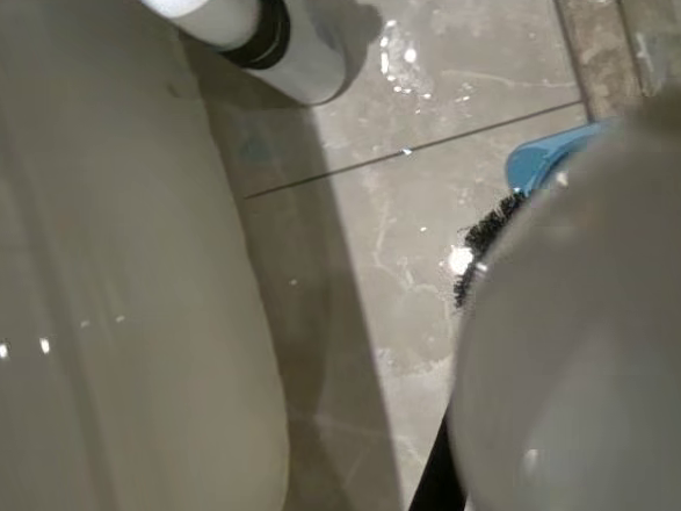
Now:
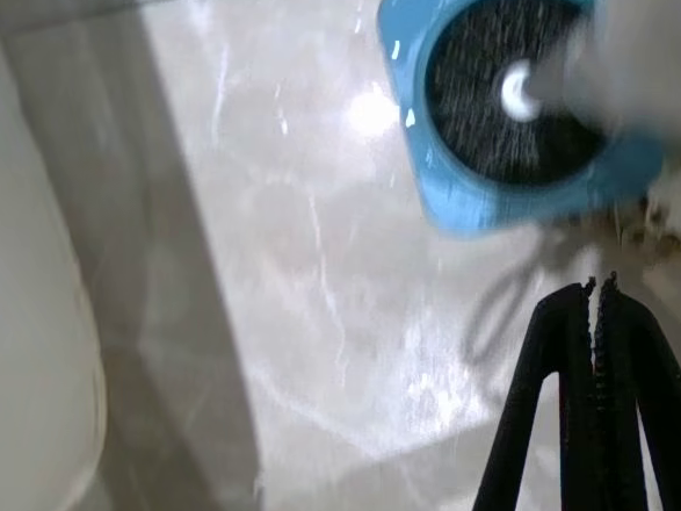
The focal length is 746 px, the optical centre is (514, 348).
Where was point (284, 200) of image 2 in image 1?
[426, 304]
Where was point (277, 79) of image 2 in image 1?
[423, 218]
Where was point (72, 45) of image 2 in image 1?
[283, 205]
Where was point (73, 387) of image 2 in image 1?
[270, 448]
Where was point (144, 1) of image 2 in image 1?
[333, 172]
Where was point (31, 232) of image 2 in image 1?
[251, 333]
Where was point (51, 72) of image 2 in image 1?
[268, 223]
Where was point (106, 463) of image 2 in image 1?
out of view
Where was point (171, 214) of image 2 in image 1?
[344, 318]
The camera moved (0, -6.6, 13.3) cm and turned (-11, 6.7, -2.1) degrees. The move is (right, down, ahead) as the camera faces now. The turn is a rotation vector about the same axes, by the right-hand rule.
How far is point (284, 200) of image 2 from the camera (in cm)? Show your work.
In image 1: (426, 304)
Lens distortion: small
With the camera's turn undone = (426, 304) rotated by (11, -6.7, 2.1) degrees = (336, 149)
Disparity in x = 336 − 284 = 52 px
Pixels from centre = 336 − 514 = -178 px
Depth = (focal length × move right − pixels from centre × move ahead) ÷ disparity = (746 × 0 − (-178) × 13.3) ÷ 52 = (0 − (-2367.4)) ÷ 52 = 2367.4 ÷ 52 = 45.5 cm
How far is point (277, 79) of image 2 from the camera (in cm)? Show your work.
In image 1: (423, 218)
Lens distortion: small
With the camera's turn undone = (423, 218) rotated by (11, -6.7, 2.1) degrees = (333, 53)
Disparity in x = 333 − 277 = 56 px
Pixels from centre = 333 − 514 = -181 px
Depth = (focal length × move right − pixels from centre × move ahead) ÷ disparity = (746 × 0 − (-181) × 13.3) ÷ 56 = (0 − (-2407.3)) ÷ 56 = 2407.3 ÷ 56 = 43.0 cm
